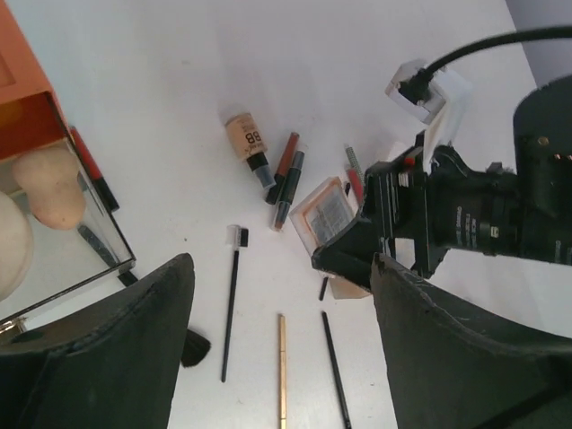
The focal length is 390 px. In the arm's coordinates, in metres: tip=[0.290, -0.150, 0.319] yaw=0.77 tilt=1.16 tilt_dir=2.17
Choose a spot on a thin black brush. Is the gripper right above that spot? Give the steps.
Thin black brush: at (242, 233)
Where the gripper would land: (188, 296)
Gap right in the image ~ 0.060 m
Gap up in the image ~ 0.075 m
Image right, in the arm's axes = (cos(yaw), sin(yaw)) = (cos(0.77), sin(0.77)) = (0.718, 0.696)
Image up, in the arm's axes = (-sin(yaw), cos(yaw)) = (-0.696, 0.718)
Move = gap right * image right + gap up * image up = 0.060 * (0.718, 0.696) + 0.075 * (-0.696, 0.718) = (-0.009, 0.096) m
Target = tip + move = (0.290, -0.150) + (-0.009, 0.096) = (0.281, -0.054) m
Length of the move = sqrt((-0.009)**2 + 0.096**2) = 0.096 m
Lined up (within 0.02 m)? 0.096 >= 0.02, so no
